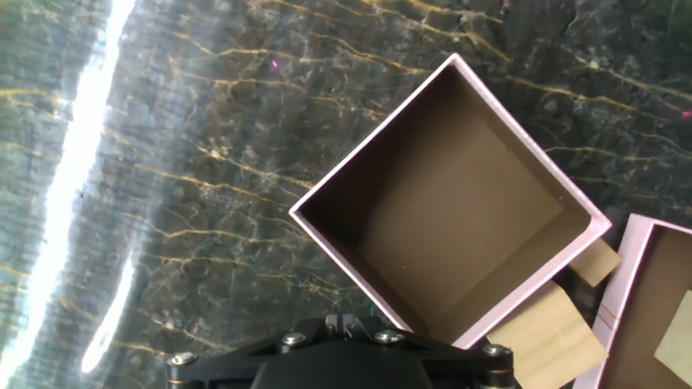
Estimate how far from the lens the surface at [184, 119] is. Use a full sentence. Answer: Looking through the camera, the surface at [184, 119] is about 381 mm away.
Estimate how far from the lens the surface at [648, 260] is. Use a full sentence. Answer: Looking through the camera, the surface at [648, 260] is about 375 mm away.
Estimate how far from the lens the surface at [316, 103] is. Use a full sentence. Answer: Looking through the camera, the surface at [316, 103] is about 375 mm away.
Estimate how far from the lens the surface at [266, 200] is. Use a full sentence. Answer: Looking through the camera, the surface at [266, 200] is about 387 mm away.
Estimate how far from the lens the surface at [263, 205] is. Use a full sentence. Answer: Looking through the camera, the surface at [263, 205] is about 387 mm away.
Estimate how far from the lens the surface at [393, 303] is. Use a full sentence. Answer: Looking through the camera, the surface at [393, 303] is about 344 mm away.
